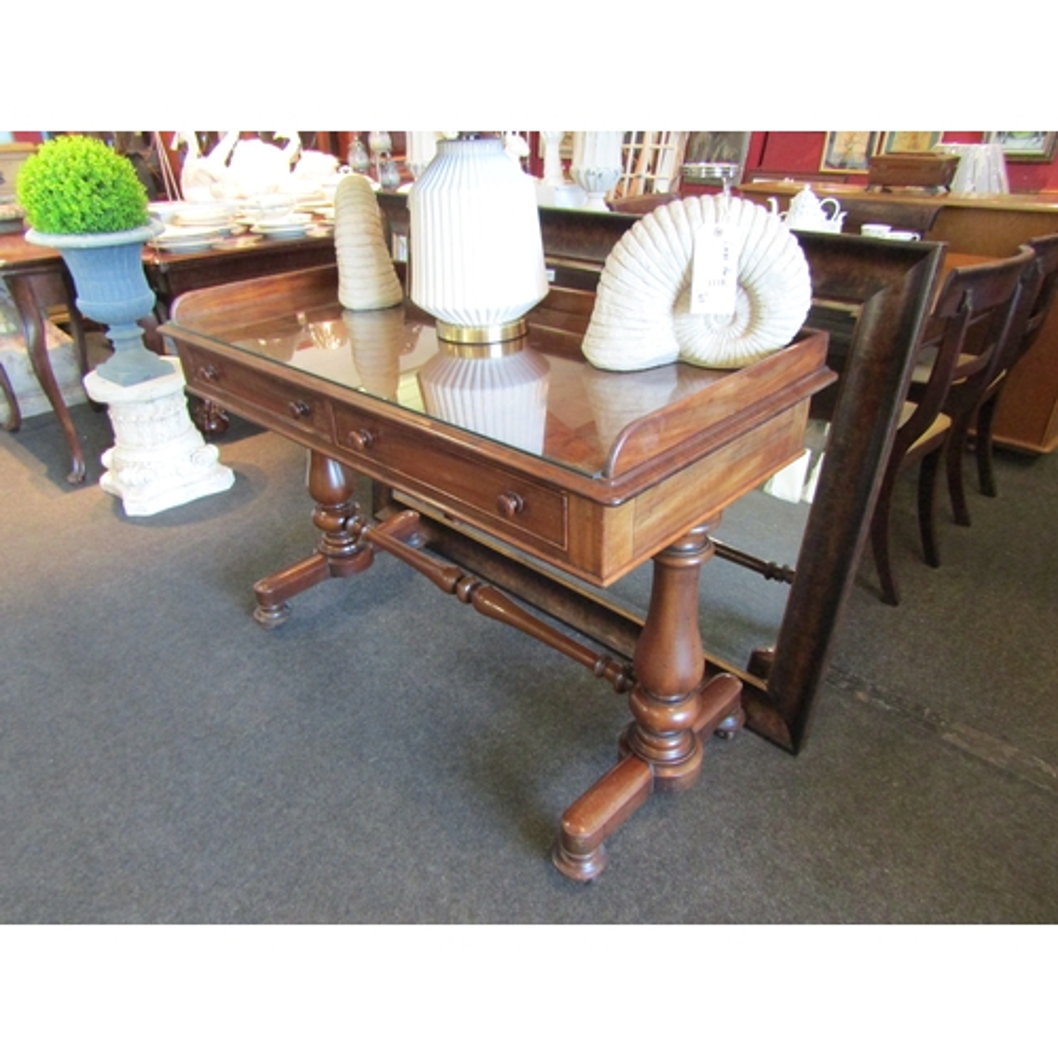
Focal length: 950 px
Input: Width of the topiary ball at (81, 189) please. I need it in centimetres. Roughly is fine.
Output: roughly 34 cm
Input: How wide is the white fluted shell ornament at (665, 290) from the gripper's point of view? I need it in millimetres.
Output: roughly 355 mm
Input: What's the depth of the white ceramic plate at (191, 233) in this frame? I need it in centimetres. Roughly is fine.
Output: roughly 307 cm
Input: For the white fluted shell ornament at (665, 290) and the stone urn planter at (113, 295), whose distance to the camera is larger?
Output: the stone urn planter
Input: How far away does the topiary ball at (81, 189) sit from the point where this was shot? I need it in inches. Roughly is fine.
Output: roughly 95 in
